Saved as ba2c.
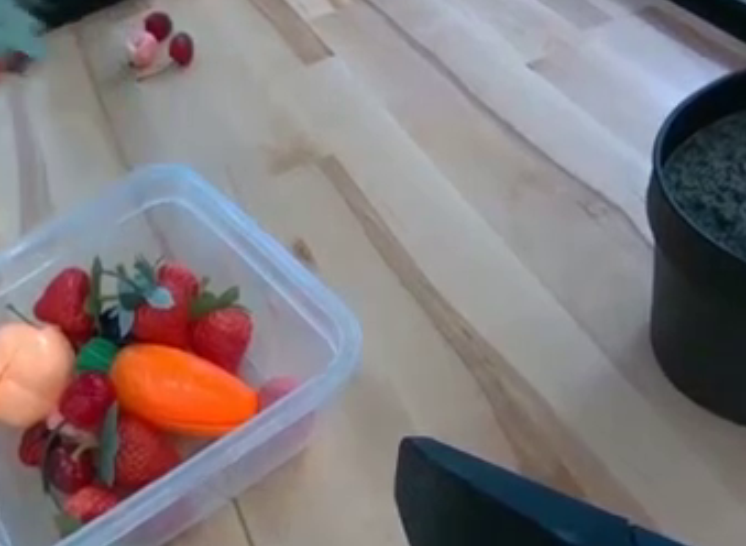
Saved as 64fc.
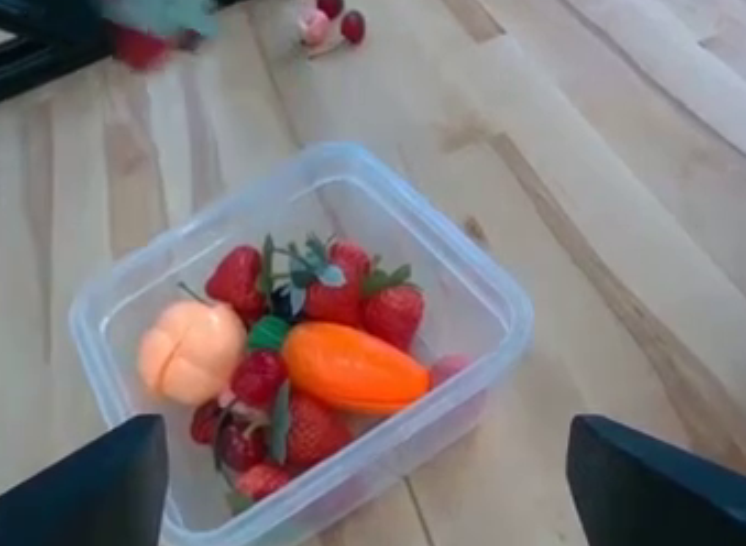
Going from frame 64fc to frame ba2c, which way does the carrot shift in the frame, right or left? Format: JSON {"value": "left"}
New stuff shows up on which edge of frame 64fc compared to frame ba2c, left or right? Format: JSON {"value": "left"}
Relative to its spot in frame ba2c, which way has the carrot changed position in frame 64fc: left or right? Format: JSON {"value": "right"}
